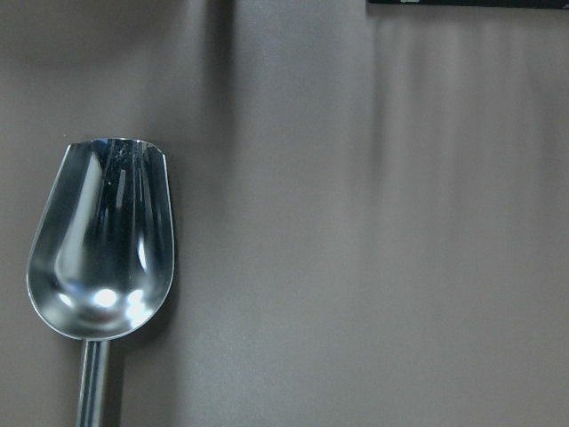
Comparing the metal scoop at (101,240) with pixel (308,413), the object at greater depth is pixel (308,413).
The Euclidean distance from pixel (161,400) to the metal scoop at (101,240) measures 5.3 inches.
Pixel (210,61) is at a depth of 12.7 inches.
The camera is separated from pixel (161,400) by 12.6 inches.
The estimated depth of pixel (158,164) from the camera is 12.1 inches.
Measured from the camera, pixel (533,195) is 13.8 inches away.
